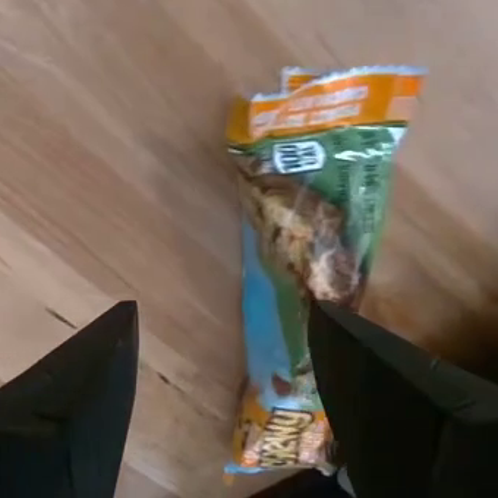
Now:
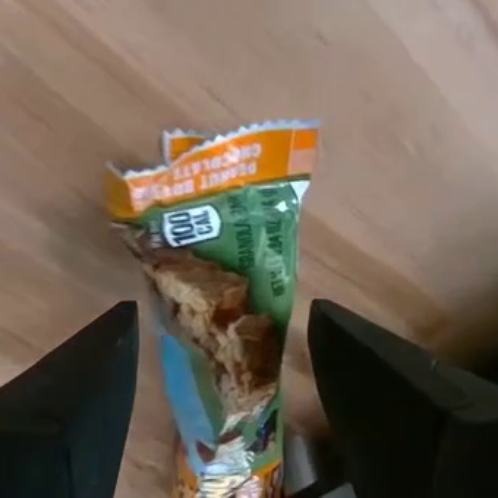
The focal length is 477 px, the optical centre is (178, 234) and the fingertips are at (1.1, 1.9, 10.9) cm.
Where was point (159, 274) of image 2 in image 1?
[266, 198]
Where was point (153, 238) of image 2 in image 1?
[263, 164]
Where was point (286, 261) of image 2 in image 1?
[378, 199]
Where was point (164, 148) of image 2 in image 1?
[282, 82]
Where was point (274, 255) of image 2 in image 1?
[369, 192]
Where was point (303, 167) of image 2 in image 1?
[402, 114]
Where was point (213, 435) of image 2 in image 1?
[290, 368]
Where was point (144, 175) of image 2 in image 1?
[269, 100]
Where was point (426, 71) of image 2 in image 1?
out of view
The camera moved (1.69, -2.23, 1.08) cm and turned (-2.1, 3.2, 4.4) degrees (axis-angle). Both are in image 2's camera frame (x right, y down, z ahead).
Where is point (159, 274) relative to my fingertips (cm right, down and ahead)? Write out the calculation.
In image 1: (266, 198)
Lens distortion: small
Without the rotation = (266, 198) rotated by (2.1, -3.2, -4.4) degrees = (235, 175)
Shift in y = 175 - 274 = -99 px
Pixels from centre = 175 - 234 = -59 px
Depth = (focal length × move down - pixels from centre × move ahead) / shift = (477 × (-2.23) - (-59) × 1.08) / (-99) = (-1063.71 - (-63.72)) / (-99) = -999.99 / (-99) = 10.1 cm
Right of the camera = (x - centre x) × depth / focal length = (159 - 178) × 10.1 / 477 = -0.4 cm
Down from the camera = (y - centre y) × depth / focal length = (274 - 234) × 10.1 / 477 = 0.8 cm
Offset = (right, down, depth) - fingertips = (-0.4, 0.8, 10.1) - (1.1, 1.9, 10.9) = (-1.5, -1.1, -0.8) cm
Between the fingers? maybe
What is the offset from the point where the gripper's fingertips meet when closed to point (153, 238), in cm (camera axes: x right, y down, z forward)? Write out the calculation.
In image 1: (263, 164)
Lens distortion: small
Without the rotation = (263, 164) rotated by (2.1, -3.2, -4.4) degrees = (230, 141)
Shift in y = 141 - 238 = -97 px
Pixels from centre = 141 - 234 = -93 px
Depth = (focal length × move down - pixels from centre × move ahead) / shift = (477 × (-2.23) - (-93) × 1.08) / (-97) = (-1063.71 - (-100.44)) / (-97) = -963.27 / (-97) = 9.9 cm
Right of the camera = (x - centre x) × depth / focal length = (153 - 178) × 9.9 / 477 = -0.5 cm
Down from the camera = (y - centre y) × depth / focal length = (238 - 234) × 9.9 / 477 = 0.1 cm
Offset = (right, down, depth) - fingertips = (-0.5, 0.1, 9.9) - (1.1, 1.9, 10.9) = (-1.6, -1.8, -1.0) cm
Between the fingers? no
